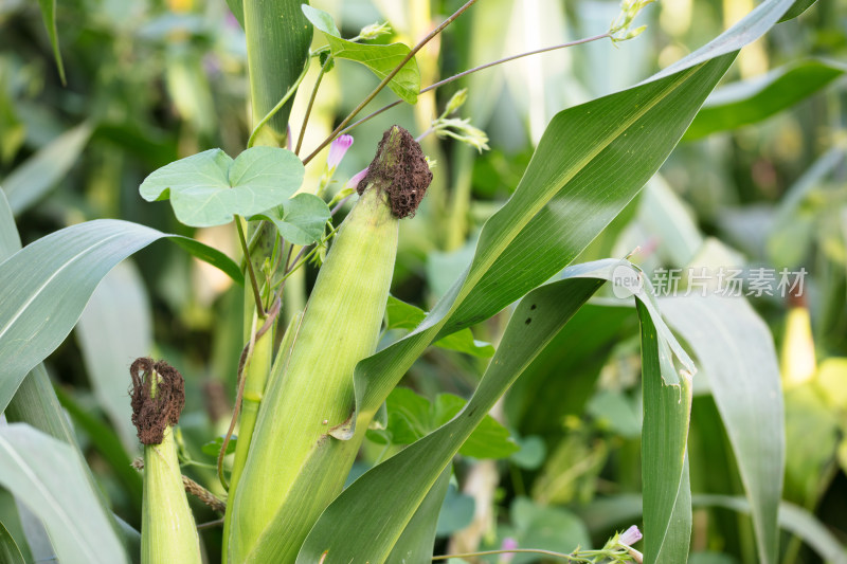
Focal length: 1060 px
Query: Say the depth of the spot at (285, 167).
Result: about 52.0 cm
Query: How far would I have to move to get from the thin stem at (475, 70) to the long green leaf at (663, 449) in a straight line?
Result: about 20.9 cm
Query: Work out how far the green corn husk at (324, 374) is from the camera's viewpoint.
Result: about 53.8 cm
Query: distance from camera to the thin stem at (475, 70)?
Result: about 52.6 cm
Query: Estimate the distance from the camera to the long green leaf at (663, 449).
Result: about 52.4 cm
Query: What's the depth of the heart-shaped leaf at (226, 183) in this frame?
Result: about 52.4 cm
